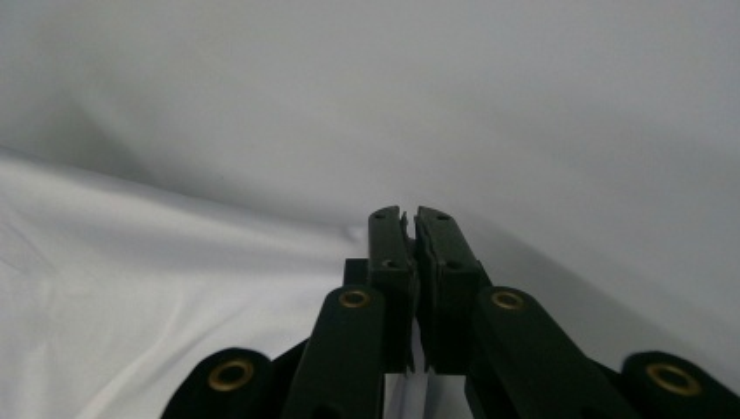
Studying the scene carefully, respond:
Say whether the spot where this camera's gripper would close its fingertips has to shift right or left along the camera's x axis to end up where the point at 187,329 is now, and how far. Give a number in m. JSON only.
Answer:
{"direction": "left", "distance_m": 0.065}

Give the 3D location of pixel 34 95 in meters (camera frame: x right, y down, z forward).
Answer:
(-0.242, -0.082, 0.271)

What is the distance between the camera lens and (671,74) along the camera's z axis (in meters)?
0.14

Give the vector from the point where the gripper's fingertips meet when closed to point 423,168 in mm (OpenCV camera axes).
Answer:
(12, -23, 38)

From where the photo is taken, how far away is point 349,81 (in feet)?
0.59

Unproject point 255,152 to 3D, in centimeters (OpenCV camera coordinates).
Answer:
(-5.4, -2.7, 17.9)

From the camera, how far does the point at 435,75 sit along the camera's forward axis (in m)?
0.17

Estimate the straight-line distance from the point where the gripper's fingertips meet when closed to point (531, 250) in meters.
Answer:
0.05

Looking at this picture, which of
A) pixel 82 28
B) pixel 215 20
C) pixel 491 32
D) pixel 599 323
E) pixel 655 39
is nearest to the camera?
pixel 599 323

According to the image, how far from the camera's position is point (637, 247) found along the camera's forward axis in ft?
0.38

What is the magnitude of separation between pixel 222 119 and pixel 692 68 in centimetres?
20.2

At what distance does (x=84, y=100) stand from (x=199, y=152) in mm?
125

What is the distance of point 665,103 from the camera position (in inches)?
5.27

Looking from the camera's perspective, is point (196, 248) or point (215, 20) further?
point (215, 20)

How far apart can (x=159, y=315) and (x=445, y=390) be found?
93 mm

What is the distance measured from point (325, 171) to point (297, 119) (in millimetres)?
35

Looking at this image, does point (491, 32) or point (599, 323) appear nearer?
point (599, 323)

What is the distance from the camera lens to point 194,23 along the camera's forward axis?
0.25 meters

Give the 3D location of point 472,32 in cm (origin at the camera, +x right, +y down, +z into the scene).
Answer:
(4.7, -8.1, 17.4)

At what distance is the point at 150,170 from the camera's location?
0.642 ft

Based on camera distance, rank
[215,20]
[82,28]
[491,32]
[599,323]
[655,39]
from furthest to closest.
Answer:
[82,28] > [215,20] > [491,32] > [655,39] > [599,323]

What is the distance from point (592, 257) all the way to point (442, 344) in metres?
0.08

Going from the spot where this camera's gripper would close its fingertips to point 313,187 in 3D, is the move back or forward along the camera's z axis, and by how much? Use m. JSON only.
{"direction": "forward", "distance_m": 0.050}

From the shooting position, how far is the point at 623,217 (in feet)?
0.40

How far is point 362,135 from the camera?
16.5cm

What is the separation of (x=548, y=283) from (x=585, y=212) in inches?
1.10

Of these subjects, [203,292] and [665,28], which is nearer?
[203,292]
